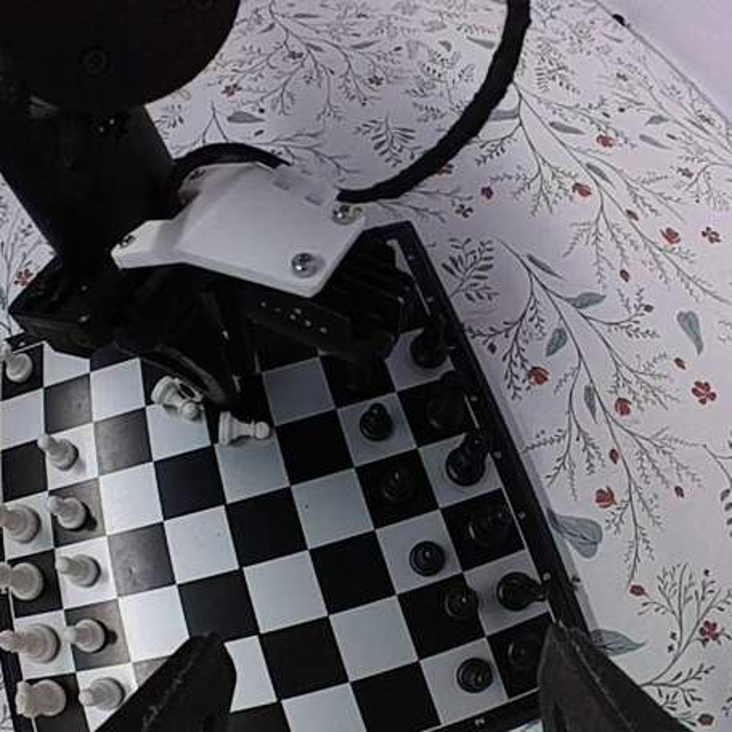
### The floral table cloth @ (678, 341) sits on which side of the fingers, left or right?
right

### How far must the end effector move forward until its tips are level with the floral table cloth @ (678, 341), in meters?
0.227 m

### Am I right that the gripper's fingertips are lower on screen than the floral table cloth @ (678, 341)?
yes

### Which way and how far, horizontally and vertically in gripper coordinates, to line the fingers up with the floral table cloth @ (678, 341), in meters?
right by 0.191 m / down by 0.021 m

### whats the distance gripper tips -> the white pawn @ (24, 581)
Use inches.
8.5 in

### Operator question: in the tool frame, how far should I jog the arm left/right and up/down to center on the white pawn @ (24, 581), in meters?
left by 0.170 m / down by 0.093 m

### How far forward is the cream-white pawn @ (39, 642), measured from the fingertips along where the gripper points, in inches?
2.8 in

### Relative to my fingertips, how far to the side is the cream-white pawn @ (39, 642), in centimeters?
left by 15.9 cm

